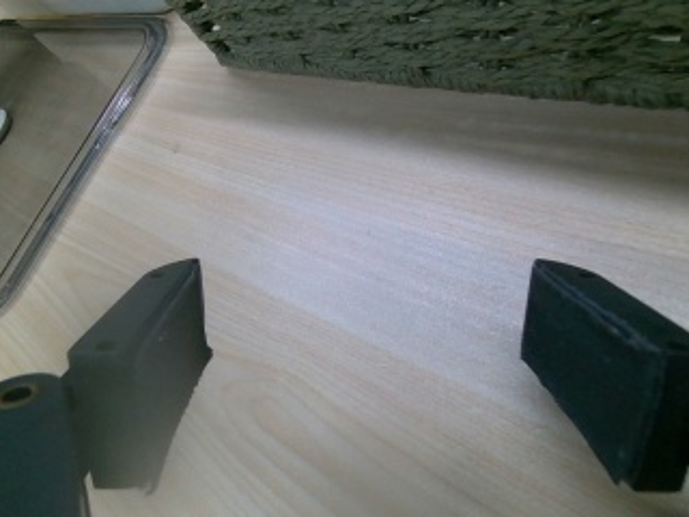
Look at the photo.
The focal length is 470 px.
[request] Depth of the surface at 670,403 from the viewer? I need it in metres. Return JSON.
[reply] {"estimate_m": 0.065}
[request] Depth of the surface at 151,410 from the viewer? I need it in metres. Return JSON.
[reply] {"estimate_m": 0.072}
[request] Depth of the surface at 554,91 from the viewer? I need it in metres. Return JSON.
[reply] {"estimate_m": 0.141}
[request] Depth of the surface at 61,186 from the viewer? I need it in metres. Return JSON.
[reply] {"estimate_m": 0.253}
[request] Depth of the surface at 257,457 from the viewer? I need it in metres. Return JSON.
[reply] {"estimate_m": 0.144}
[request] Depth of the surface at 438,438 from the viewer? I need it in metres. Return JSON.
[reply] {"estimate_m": 0.123}
